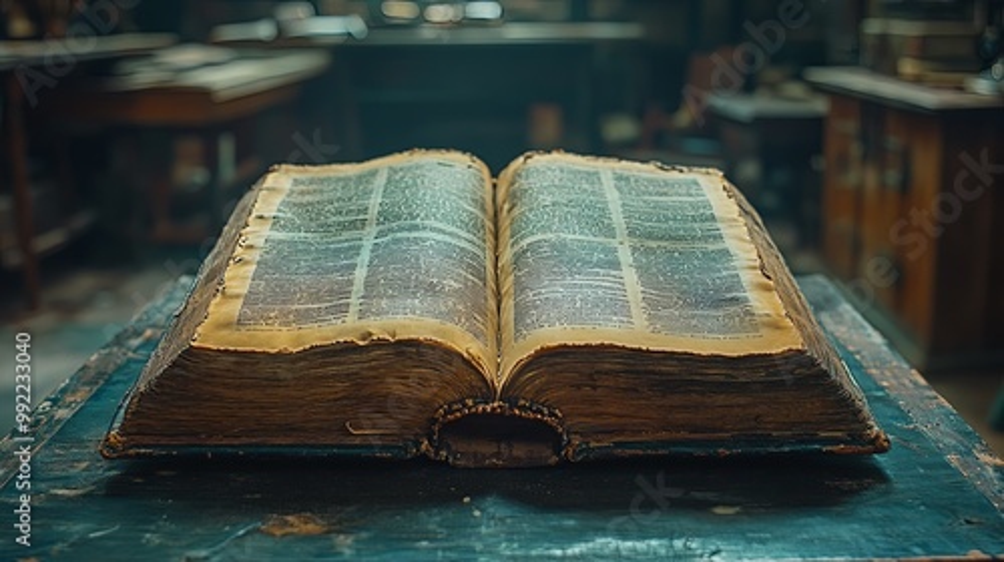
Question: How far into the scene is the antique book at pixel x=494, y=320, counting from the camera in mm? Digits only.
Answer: 1239

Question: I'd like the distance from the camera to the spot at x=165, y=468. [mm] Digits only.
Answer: 1189

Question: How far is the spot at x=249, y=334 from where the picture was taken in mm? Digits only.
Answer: 1182

